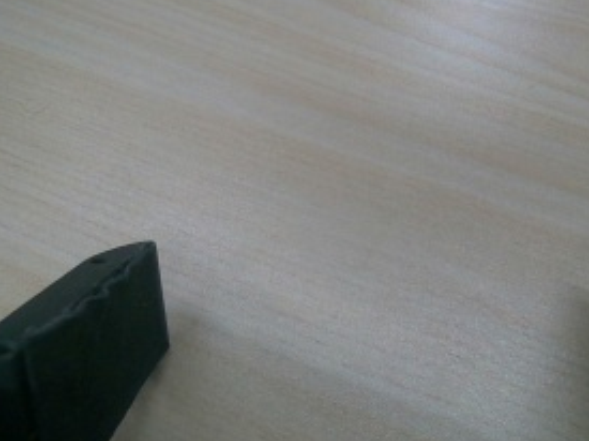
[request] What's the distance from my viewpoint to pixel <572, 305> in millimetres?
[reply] 99
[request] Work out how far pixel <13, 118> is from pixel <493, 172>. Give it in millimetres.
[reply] 132
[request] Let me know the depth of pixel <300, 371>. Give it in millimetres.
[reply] 99
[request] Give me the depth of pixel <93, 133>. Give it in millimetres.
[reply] 133
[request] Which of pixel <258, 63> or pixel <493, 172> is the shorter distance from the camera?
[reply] pixel <493, 172>
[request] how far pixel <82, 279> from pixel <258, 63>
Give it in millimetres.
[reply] 90
